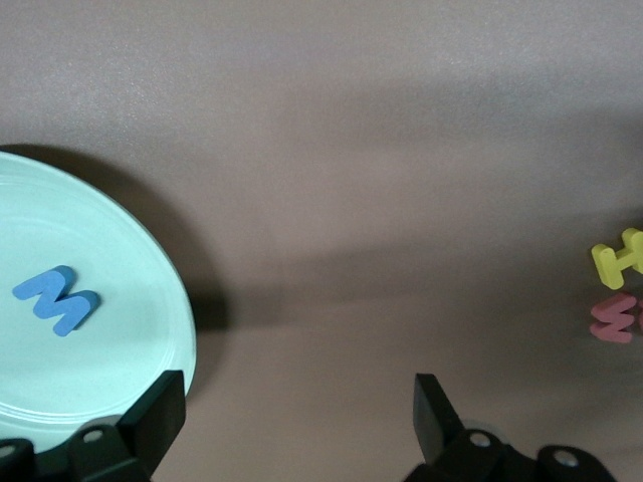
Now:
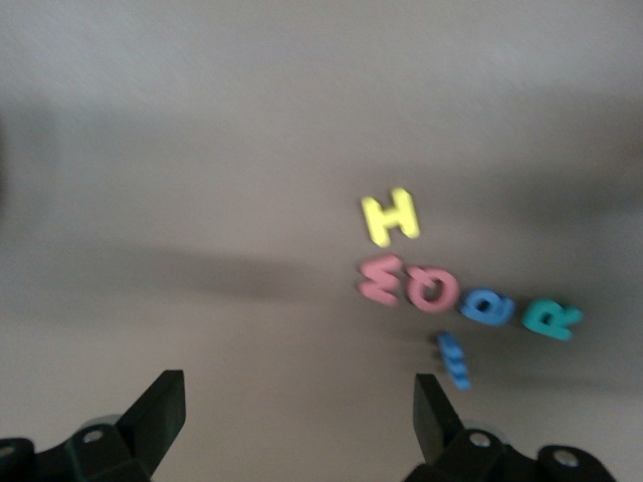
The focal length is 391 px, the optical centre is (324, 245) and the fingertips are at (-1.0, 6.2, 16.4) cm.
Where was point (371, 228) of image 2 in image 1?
[603, 273]
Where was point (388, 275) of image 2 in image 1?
[622, 315]
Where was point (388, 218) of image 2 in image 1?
[620, 261]
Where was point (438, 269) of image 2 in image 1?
out of view
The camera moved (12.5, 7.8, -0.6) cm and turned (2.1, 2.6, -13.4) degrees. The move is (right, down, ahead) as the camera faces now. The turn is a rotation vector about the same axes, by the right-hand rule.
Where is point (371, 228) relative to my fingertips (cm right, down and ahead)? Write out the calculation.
In image 1: (603, 273)
Lens distortion: small
Corrected for the turn = (603, 273) rotated by (-2.1, -2.6, 13.4) degrees = (564, 347)
Parallax in x = 564 − 371 = 193 px
Pixels from centre = 564 − 324 = 240 px
Depth = (focal length × move right − pixels from centre × move ahead) ÷ parallax = (391 × 12.5 − 240 × (-0.6)) ÷ 193 = (4887.5 − (-144)) ÷ 193 = 5031.5 ÷ 193 = 26.1 cm
Right of the camera = (x − centre x) × depth ÷ focal length = (371 − 324) × 26.1 ÷ 391 = 3.1 cm
Down from the camera = (y − centre y) × depth ÷ focal length = (228 − 245) × 26.1 ÷ 391 = -1.1 cm
From the fingertips = (right, down, depth) − fingertips = (3.1, -1.1, 26.1) − (-1.0, 6.2, 16.4) = (4.1, -7.3, 9.7) cm
Is that point where the fingertips would close? no
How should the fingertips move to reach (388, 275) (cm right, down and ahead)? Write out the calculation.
In image 1: (622, 315)
Lens distortion: small
Corrected for the turn = (622, 315) rotated by (-2.1, -2.6, 13.4) degrees = (573, 391)
Parallax in x = 573 − 388 = 185 px
Pixels from centre = 573 − 324 = 249 px
Depth = (focal length × move right − pixels from centre × move ahead) ÷ parallax = (391 × 12.5 − 249 × (-0.6)) ÷ 185 = (4887.5 − (-149.4)) ÷ 185 = 5036.9 ÷ 185 = 27.2 cm
Right of the camera = (x − centre x) × depth ÷ focal length = (388 − 324) × 27.2 ÷ 391 = 4.5 cm
Down from the camera = (y − centre y) × depth ÷ focal length = (275 − 245) × 27.2 ÷ 391 = 2.1 cm
From the fingertips = (right, down, depth) − fingertips = (4.5, 2.1, 27.2) − (-1.0, 6.2, 16.4) = (5.5, -4.1, 10.8) cm
Is that point where the fingertips would close? no
